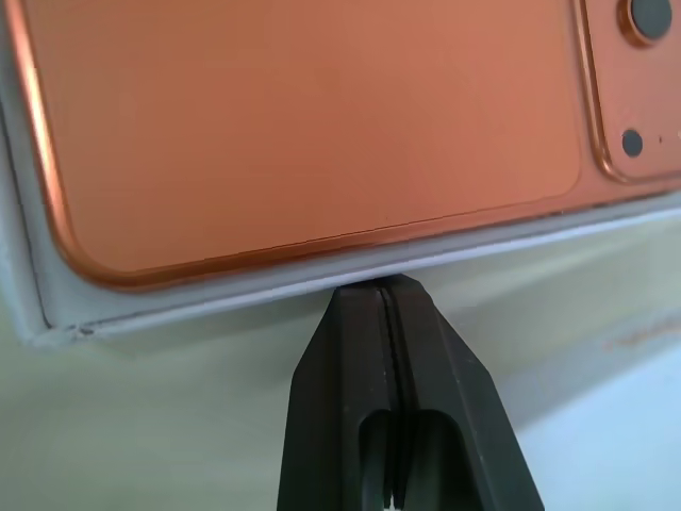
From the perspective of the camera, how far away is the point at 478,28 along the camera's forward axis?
0.293ft

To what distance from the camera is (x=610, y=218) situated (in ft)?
0.346

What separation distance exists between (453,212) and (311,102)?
3.7 centimetres

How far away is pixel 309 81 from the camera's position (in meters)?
0.080

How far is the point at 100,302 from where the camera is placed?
7.3 centimetres

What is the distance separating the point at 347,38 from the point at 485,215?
4.6 cm

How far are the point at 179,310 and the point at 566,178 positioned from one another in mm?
91

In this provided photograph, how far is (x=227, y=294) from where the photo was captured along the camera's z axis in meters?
0.077

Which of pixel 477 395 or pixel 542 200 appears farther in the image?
pixel 542 200

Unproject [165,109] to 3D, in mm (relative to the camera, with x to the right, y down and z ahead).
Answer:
(-30, -25, 73)

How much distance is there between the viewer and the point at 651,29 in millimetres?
105

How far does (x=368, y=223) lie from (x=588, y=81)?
0.067 meters

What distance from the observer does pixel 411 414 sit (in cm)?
5.8

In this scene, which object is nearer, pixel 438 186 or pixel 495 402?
pixel 495 402

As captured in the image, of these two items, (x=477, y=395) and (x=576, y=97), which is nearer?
(x=477, y=395)

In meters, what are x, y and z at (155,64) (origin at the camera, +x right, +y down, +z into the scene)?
(-0.031, -0.033, 0.072)

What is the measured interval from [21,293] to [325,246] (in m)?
0.053

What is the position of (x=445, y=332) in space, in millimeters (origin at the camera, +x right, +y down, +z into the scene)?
(18, 13, 69)

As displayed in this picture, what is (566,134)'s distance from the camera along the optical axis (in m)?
0.098

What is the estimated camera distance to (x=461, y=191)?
89 mm
